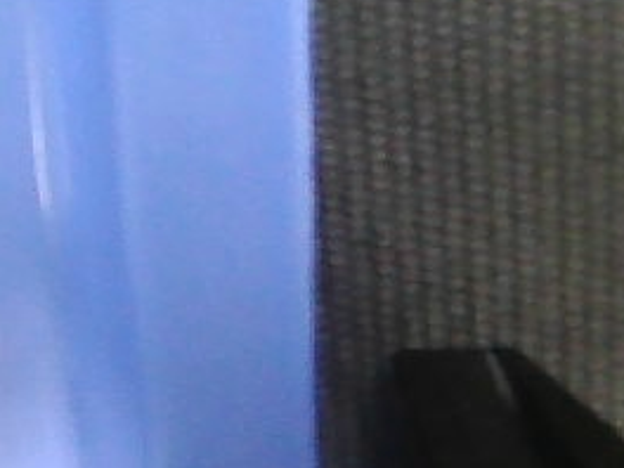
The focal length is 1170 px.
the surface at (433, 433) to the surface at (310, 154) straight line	0.03 meters.
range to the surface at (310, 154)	0.12 meters.
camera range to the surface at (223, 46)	0.09 meters.
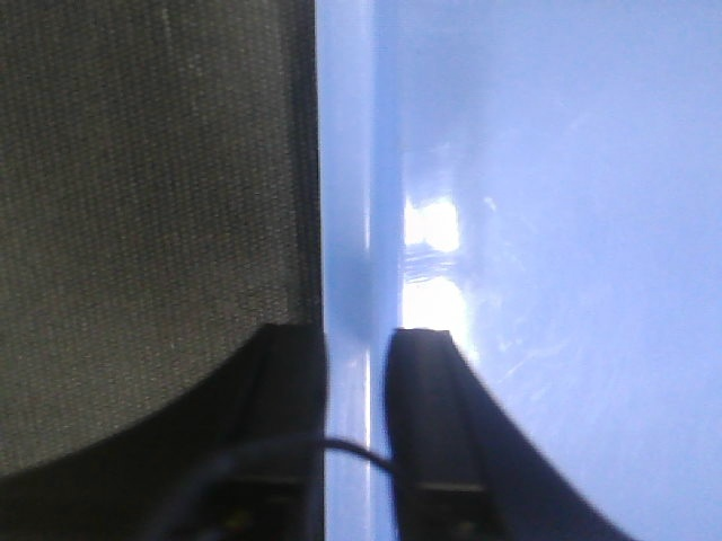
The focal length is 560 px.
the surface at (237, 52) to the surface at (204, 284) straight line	0.07 meters.
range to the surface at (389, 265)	0.17 meters.
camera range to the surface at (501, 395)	0.18 meters.
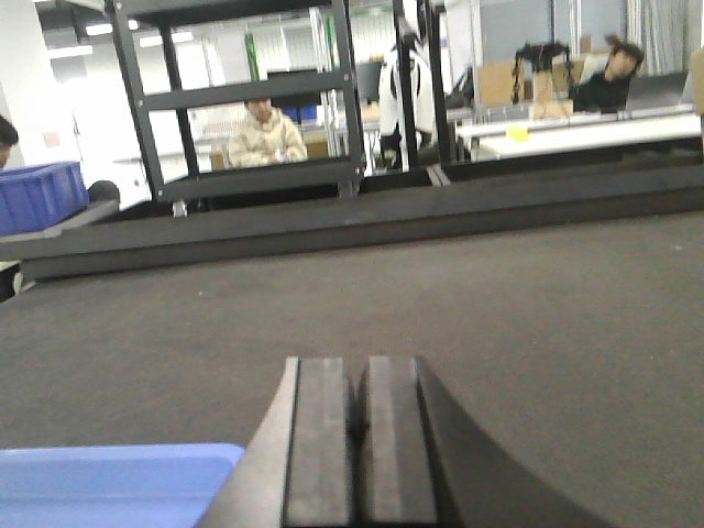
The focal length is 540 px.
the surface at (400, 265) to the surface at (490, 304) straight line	0.20 meters.
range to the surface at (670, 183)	0.89 meters.
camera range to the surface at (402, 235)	0.95 meters.
